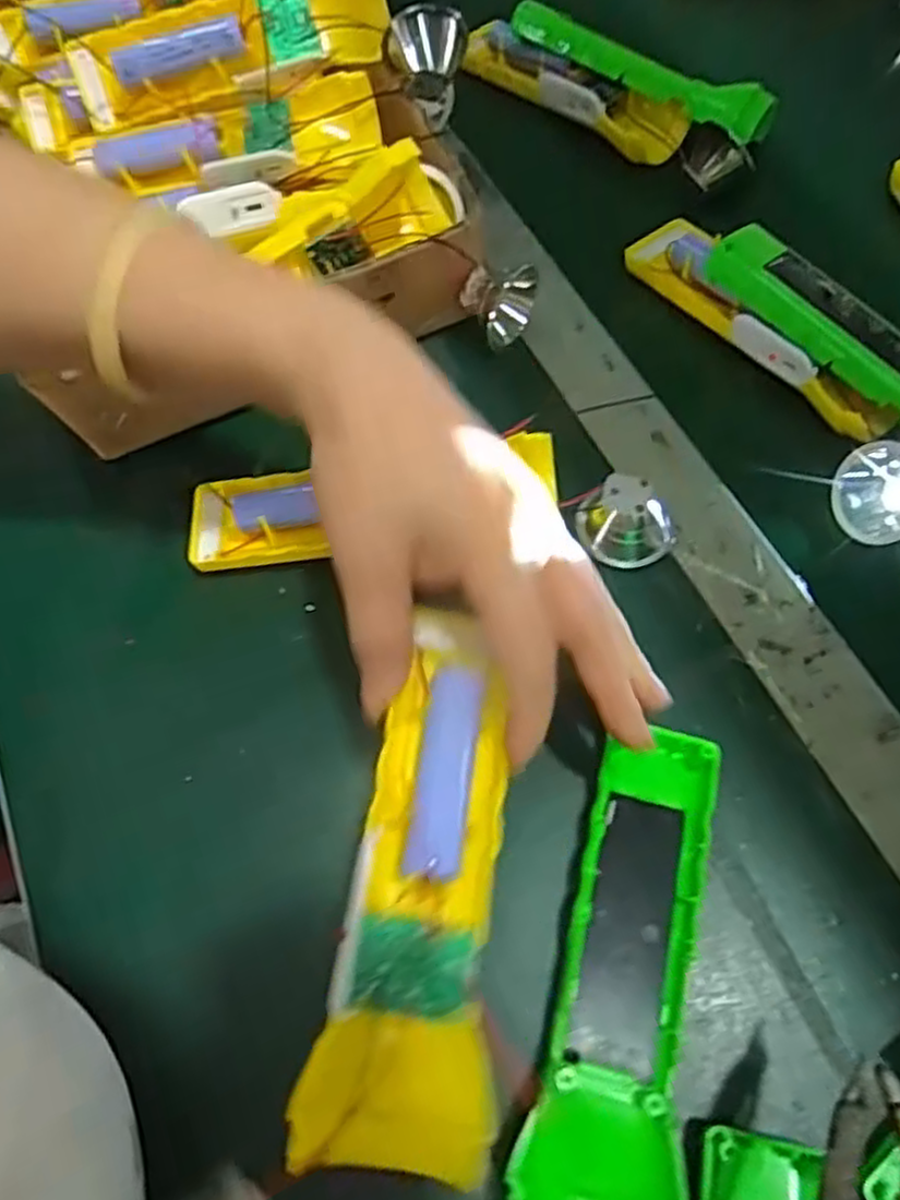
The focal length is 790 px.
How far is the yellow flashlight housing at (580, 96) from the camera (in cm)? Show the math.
Edge pixels: (467, 42), (681, 146)
Real size ≈ 14.7 cm
Size in pixels = √((681 − 467)² + (146 − 42)²) = 238 px
Depth = focal length × real size / size in pixels = 790 × 14.7 / 238 = 48.8 cm
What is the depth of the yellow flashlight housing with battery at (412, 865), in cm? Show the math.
Edge pixels: (441, 609), (390, 1173)
Real size ≈ 17.3 cm
Size in pixels = √((441 − 390)² + (1173 − 609)²) = 566 px
Depth = focal length × real size / size in pixels = 790 × 17.3 / 566 = 24.1 cm
